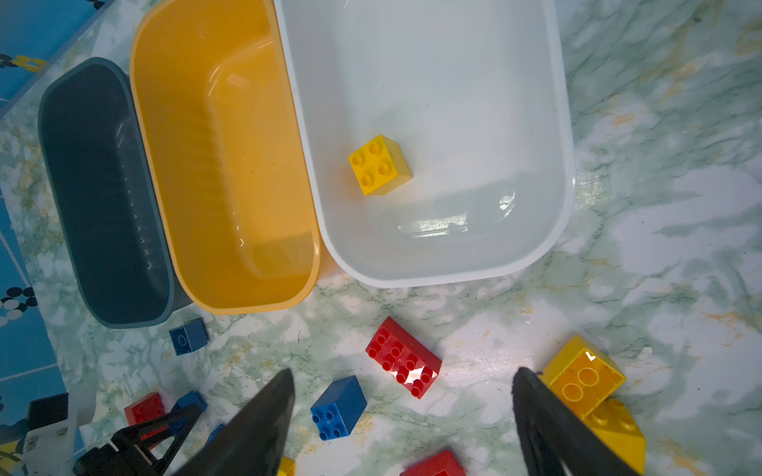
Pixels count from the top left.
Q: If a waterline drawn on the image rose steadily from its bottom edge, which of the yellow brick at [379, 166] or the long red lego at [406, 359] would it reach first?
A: The long red lego.
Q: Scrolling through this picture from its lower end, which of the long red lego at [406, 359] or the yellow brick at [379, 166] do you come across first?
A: The long red lego.
